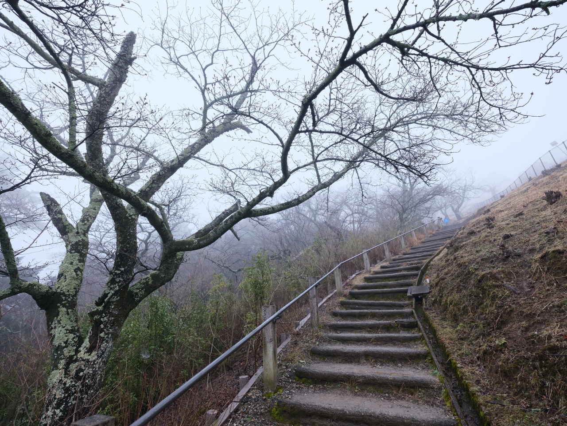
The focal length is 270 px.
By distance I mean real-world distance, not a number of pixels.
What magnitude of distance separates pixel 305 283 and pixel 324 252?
197cm

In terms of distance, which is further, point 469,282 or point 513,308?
point 469,282

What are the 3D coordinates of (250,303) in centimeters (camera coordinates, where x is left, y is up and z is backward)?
(77, -209, -628)

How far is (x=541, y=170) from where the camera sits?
21.6m

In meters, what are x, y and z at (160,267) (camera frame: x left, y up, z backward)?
(2.27, -1.00, -5.01)

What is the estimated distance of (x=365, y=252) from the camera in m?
9.52

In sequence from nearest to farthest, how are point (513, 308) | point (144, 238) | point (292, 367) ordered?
point (513, 308), point (292, 367), point (144, 238)

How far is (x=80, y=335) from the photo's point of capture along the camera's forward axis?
452 centimetres

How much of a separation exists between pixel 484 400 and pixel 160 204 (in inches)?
254

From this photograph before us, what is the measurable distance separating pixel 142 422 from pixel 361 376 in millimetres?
3125

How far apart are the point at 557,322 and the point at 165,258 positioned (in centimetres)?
545

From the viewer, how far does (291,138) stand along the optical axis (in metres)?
4.71

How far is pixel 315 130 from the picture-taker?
4.64m

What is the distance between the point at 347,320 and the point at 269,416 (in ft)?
11.1

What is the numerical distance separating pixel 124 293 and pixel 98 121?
2.93 meters

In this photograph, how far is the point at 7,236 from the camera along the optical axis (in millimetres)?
3660

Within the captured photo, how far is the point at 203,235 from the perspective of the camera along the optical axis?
5.60 meters

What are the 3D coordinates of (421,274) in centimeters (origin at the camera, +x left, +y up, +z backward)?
(-379, -167, -745)

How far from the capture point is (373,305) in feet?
21.8

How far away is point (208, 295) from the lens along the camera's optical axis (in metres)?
9.80

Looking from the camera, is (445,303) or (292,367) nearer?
(292,367)

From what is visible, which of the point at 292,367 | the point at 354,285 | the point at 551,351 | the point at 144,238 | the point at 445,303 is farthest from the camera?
the point at 144,238

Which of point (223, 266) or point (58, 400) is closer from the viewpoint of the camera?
point (58, 400)
